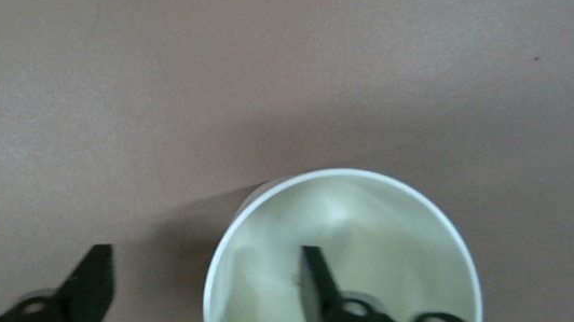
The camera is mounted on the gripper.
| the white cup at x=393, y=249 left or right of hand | right |
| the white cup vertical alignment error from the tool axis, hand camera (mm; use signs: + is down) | -11 |
